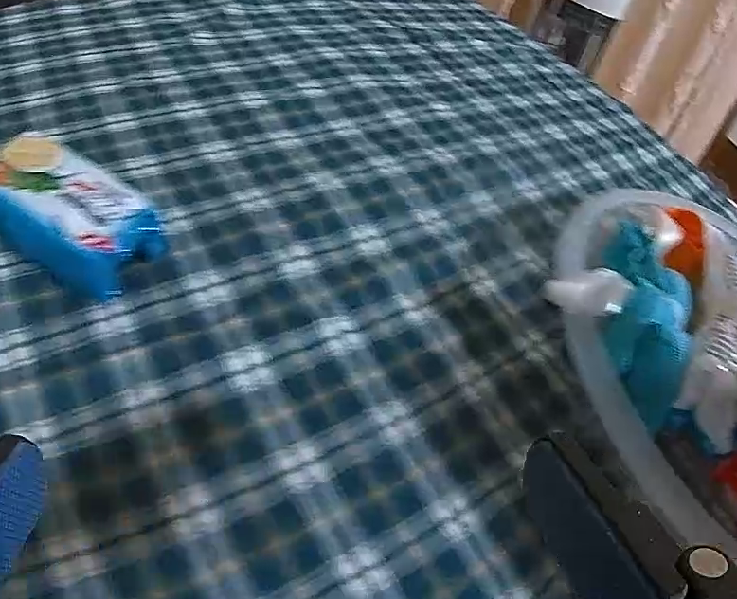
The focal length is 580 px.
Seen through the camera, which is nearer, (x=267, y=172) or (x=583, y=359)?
(x=583, y=359)

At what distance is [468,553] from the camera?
17.7 centimetres

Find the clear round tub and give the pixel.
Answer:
[598, 353]

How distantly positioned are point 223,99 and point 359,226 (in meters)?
0.12

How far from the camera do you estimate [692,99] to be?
3.794ft

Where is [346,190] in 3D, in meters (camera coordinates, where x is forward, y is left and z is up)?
(0.273, 0.010, 0.051)

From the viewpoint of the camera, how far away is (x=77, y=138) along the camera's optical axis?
0.822 feet

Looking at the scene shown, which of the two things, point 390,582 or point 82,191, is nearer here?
point 390,582

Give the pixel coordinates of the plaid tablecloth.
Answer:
[247, 324]

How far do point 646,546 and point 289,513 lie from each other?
0.12m

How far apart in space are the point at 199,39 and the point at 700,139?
1323mm

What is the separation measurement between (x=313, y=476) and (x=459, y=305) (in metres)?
0.10

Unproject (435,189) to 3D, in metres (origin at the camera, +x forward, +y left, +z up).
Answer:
(0.293, -0.035, 0.055)

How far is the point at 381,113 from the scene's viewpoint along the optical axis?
0.33m

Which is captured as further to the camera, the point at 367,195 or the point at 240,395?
the point at 367,195

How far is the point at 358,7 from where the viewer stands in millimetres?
439

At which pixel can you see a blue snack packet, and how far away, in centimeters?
[62, 215], 19.0 centimeters

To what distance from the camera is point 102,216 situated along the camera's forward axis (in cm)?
19.6

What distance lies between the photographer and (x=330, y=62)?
35.5 centimetres

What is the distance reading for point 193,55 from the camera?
1.067 ft
